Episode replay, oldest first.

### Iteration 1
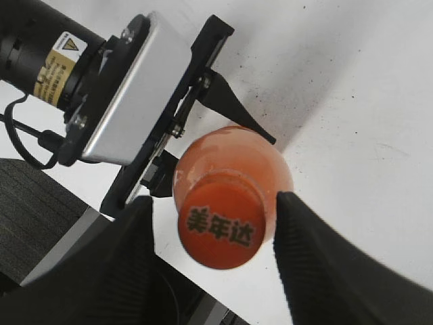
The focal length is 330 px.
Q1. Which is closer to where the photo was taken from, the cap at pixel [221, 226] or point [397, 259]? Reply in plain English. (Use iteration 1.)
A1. Checking the cap at pixel [221, 226] against point [397, 259], the one with less depth is the cap at pixel [221, 226].

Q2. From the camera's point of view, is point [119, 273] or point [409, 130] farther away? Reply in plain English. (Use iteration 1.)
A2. Seen from the camera, of point [409, 130] and point [119, 273] the further one is point [409, 130].


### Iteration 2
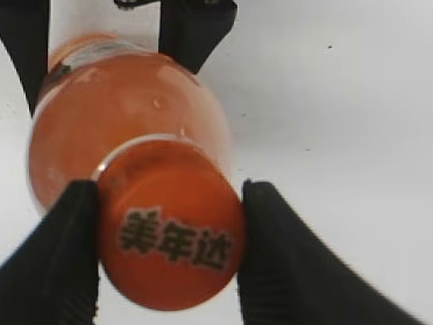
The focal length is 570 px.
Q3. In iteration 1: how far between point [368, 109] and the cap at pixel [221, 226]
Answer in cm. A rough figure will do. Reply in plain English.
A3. Taking depth into account, point [368, 109] and the cap at pixel [221, 226] are 27 cm apart.

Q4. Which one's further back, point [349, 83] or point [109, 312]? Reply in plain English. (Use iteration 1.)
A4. Of point [349, 83] and point [109, 312], the one sitting further away is point [349, 83].

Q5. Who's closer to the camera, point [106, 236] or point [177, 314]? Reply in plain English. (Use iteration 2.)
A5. Comparing point [106, 236] and point [177, 314], the smaller distance from the camera belongs to point [106, 236].

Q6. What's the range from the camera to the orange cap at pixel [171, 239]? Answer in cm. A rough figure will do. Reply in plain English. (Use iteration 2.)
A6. The range from the camera to the orange cap at pixel [171, 239] is 11 cm.

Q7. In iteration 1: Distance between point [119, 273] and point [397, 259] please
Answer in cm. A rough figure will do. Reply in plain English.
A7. The straight-line distance between point [119, 273] and point [397, 259] is 33 cm.

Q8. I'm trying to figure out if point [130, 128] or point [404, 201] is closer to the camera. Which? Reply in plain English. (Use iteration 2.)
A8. Weighing point [130, 128] against point [404, 201] for camera distance, the nearer is point [130, 128].

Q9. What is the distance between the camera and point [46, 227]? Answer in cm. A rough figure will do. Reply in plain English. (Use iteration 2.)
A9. From the lens, point [46, 227] is about 10 cm away.

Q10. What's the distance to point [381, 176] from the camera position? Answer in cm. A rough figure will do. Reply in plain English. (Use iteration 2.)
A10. The camera sees point [381, 176] at a depth of 40 cm.

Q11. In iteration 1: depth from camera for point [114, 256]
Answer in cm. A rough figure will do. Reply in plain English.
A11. Looking through the camera, point [114, 256] is about 8 cm away.

